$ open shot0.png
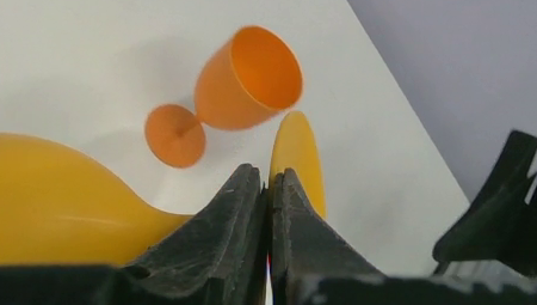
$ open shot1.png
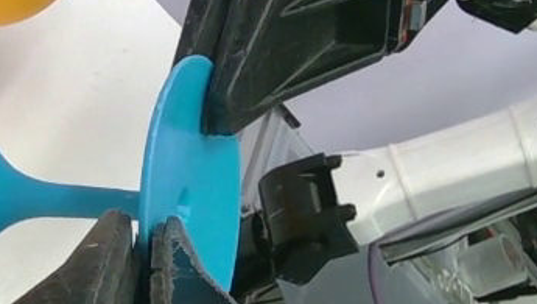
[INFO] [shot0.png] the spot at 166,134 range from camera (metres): 0.56
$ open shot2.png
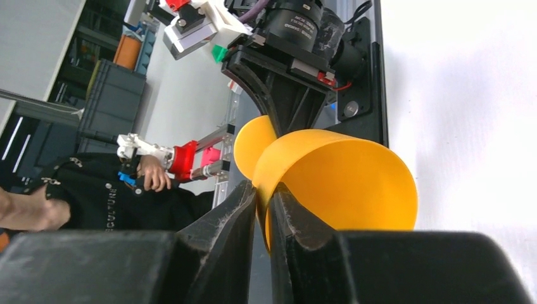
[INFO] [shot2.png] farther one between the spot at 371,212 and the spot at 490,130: spot at 490,130
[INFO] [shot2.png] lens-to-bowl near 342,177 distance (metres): 0.17
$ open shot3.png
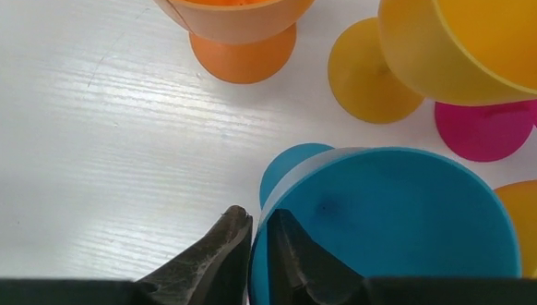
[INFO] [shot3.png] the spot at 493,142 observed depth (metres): 0.29
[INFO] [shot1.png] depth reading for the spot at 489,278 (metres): 1.00
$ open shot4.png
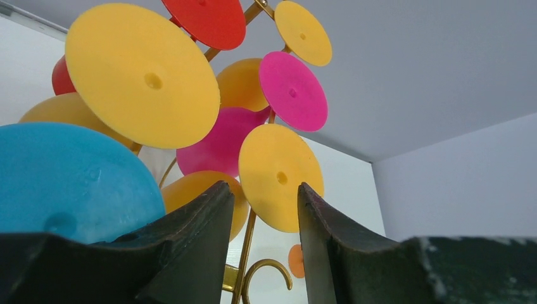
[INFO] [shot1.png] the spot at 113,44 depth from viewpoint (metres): 0.67
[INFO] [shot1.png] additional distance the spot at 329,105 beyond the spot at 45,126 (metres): 0.33
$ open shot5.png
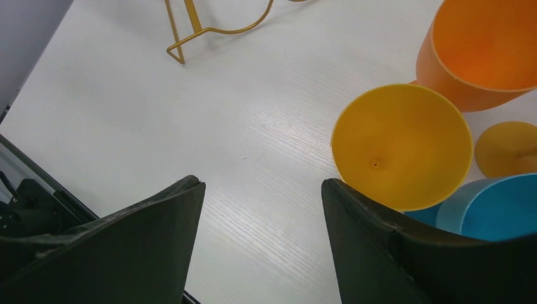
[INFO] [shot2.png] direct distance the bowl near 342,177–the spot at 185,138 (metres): 2.15
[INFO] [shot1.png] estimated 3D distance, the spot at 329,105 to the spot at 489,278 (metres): 0.36
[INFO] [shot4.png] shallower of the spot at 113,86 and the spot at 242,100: spot at 113,86
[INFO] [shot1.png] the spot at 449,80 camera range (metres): 0.83
